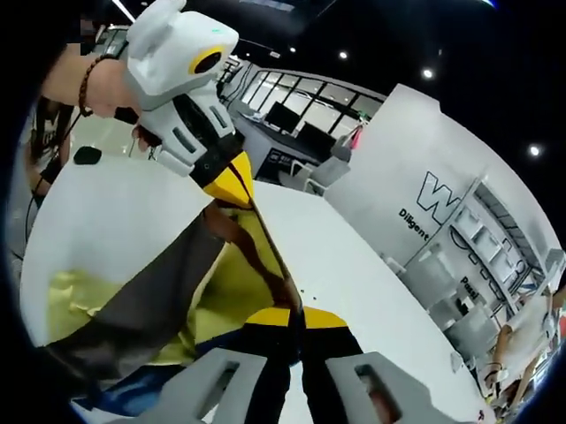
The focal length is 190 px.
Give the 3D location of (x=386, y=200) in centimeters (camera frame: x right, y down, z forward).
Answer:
(127.0, -27.6, 232.9)

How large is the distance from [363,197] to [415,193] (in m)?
0.75

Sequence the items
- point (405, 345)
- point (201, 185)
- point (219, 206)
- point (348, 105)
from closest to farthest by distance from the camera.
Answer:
1. point (201, 185)
2. point (219, 206)
3. point (405, 345)
4. point (348, 105)

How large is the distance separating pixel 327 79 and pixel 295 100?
1.04 metres

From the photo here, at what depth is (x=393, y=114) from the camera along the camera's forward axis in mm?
2116

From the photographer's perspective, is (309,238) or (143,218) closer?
(143,218)

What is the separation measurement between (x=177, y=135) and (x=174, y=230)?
0.26 m

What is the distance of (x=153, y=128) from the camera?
9.3cm

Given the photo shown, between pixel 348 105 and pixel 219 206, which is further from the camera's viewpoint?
pixel 348 105

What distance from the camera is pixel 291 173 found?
7.450 ft

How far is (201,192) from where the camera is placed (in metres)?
0.46

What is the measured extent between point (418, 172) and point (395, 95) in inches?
49.32

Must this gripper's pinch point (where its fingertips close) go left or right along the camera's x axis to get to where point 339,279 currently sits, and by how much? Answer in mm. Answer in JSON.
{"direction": "right", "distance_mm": 115}

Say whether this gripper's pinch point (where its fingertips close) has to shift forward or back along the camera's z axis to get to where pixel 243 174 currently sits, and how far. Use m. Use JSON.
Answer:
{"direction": "forward", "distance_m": 0.037}

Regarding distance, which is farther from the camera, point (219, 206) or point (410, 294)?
point (410, 294)

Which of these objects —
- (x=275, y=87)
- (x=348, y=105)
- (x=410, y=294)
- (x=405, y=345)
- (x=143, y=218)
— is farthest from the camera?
(x=275, y=87)

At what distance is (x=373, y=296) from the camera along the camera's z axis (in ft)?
1.71

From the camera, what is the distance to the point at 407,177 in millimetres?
2139

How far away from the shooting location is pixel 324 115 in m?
3.62

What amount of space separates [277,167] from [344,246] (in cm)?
175.7

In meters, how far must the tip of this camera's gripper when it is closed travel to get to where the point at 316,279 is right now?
0.33

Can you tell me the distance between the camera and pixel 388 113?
2151 mm

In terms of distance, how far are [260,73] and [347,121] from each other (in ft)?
14.13

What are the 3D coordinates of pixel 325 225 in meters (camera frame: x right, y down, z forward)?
(0.130, 0.019, 0.760)

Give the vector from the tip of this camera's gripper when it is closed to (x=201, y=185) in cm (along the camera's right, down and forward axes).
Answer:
(-8.8, -8.5, 1.1)

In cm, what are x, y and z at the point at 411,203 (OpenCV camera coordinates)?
(155.6, -23.2, 211.9)

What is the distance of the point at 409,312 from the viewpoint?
1.837 ft
